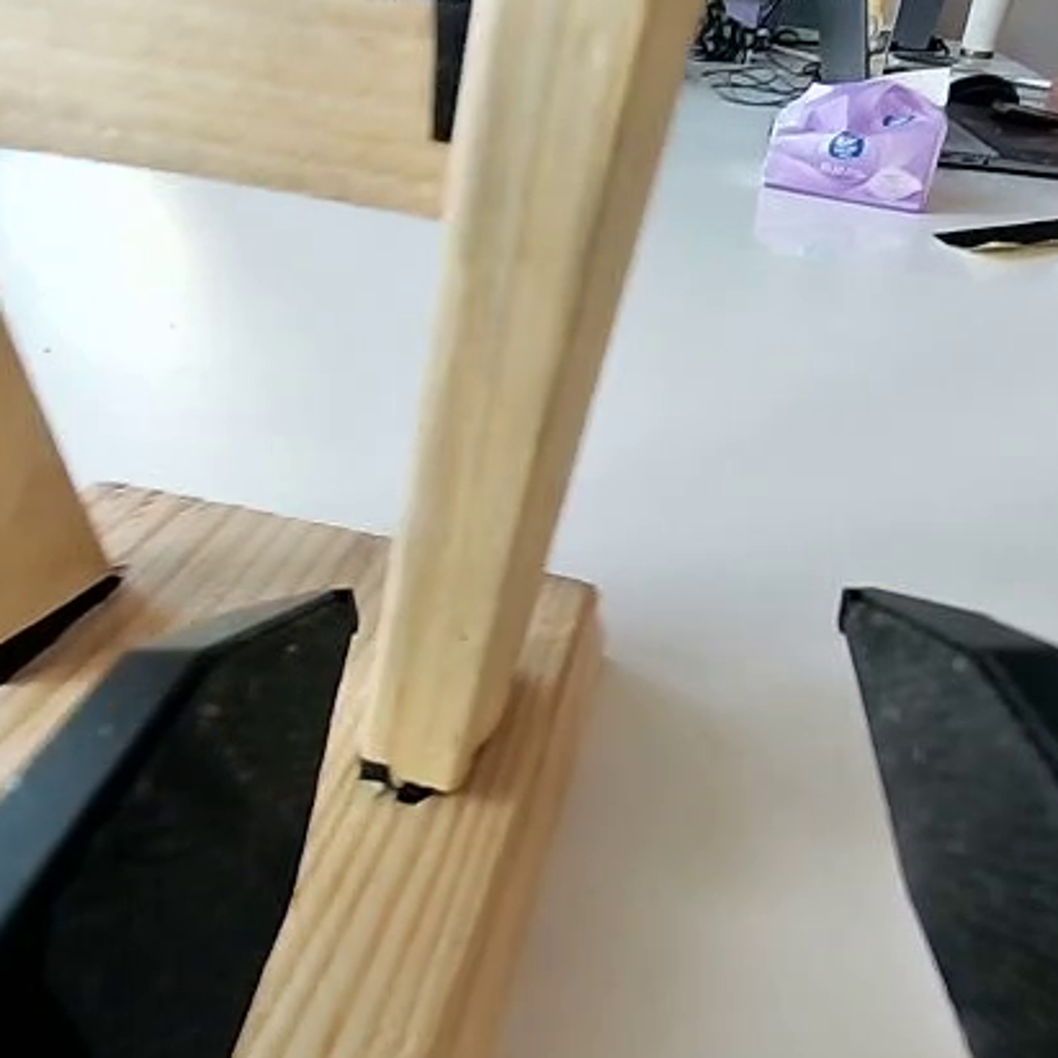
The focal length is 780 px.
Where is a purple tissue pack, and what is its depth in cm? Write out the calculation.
Position in the image: (863, 142)
Edge pixels: (774, 122), (939, 152)
Span in the image = √((939 − 774)² + (152 − 122)²) = 168 px
True span ≈ 12.4 cm
Distance from the camera = focal length × true span / span in the image = 780 × 12.4 / 168 = 57.6 cm
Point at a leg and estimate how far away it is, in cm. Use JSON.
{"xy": [588, 1], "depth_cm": 8.1}
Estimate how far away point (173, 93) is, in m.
0.101
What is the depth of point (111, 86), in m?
0.102
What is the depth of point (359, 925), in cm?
12.6
